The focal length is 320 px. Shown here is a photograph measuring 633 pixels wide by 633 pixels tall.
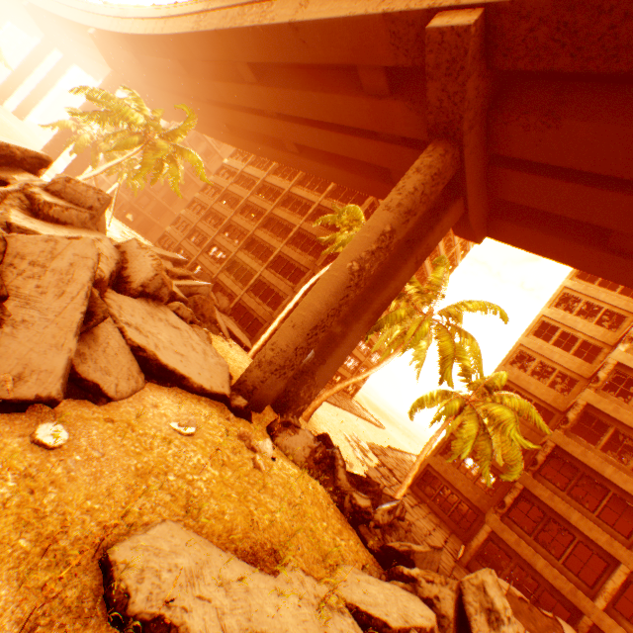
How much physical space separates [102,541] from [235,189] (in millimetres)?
40182

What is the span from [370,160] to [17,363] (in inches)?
813

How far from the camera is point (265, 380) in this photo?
40.0ft

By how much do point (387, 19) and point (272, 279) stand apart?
67.4 feet

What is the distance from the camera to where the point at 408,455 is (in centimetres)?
4278

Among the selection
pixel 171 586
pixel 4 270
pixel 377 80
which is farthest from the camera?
pixel 377 80

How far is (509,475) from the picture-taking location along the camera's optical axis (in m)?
13.0

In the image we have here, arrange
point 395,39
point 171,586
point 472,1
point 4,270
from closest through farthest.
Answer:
point 171,586 < point 4,270 < point 472,1 < point 395,39

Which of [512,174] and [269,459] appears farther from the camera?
[512,174]

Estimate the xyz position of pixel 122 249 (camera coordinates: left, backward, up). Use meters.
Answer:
(6.80, -11.07, 2.34)

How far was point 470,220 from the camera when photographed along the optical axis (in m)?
16.3

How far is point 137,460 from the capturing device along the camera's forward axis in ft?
19.2

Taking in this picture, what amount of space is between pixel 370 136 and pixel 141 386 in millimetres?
18187

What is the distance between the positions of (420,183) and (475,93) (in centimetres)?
337

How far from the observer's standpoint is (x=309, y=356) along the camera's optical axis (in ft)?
49.2

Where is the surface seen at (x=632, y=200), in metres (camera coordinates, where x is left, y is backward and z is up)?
(-11.42, -11.44, 4.20)

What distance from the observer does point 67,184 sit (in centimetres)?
1012

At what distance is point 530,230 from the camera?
16.1m

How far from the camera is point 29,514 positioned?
4.00 metres

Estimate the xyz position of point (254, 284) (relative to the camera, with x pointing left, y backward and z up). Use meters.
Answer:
(6.00, -30.73, 3.12)

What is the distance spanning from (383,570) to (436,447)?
768 inches

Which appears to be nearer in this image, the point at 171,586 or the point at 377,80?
the point at 171,586

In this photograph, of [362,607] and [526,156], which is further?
[526,156]
